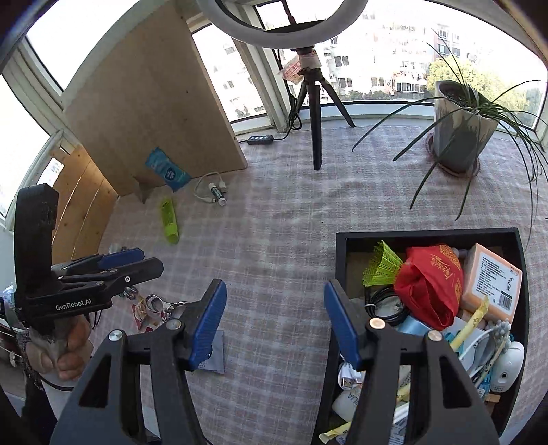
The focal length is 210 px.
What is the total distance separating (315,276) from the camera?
29.6cm

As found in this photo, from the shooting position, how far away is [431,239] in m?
0.221

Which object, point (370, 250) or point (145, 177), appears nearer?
point (370, 250)

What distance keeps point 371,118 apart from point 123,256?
0.541m

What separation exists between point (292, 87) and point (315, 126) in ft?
0.555

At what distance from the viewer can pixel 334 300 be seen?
95 millimetres

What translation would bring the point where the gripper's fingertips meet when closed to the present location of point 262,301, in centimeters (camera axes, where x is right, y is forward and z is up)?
(-2.0, 17.4, -7.3)

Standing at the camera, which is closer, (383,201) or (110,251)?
(383,201)

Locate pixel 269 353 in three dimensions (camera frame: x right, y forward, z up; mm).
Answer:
(-8, 262, -177)

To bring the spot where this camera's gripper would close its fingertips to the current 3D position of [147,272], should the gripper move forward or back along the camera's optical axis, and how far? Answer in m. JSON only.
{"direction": "forward", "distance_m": 0.053}

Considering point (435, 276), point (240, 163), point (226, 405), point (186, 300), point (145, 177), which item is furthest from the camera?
point (145, 177)

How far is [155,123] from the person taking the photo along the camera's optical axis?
0.369m

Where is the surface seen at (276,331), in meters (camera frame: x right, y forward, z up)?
(0.002, 0.275, -0.147)

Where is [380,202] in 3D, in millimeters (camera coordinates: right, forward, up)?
(171, 312, 42)

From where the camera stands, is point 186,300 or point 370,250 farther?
point 186,300

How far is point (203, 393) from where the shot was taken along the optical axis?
0.253 metres

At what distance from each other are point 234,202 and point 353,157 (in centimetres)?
25.0

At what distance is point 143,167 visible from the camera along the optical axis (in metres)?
0.483

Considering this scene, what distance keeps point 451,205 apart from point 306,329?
31.2 centimetres

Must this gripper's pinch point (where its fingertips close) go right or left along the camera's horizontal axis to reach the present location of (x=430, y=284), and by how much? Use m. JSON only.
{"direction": "right", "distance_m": 0.153}

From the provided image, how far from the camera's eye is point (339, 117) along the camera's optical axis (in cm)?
42.7

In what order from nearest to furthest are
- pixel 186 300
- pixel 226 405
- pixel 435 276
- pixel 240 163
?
pixel 435 276
pixel 226 405
pixel 186 300
pixel 240 163

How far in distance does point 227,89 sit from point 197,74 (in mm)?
151

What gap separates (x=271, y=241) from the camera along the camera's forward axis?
0.345m

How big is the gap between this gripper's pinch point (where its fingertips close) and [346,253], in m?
0.150

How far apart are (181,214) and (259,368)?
36.2 centimetres

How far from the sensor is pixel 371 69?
14.07 inches
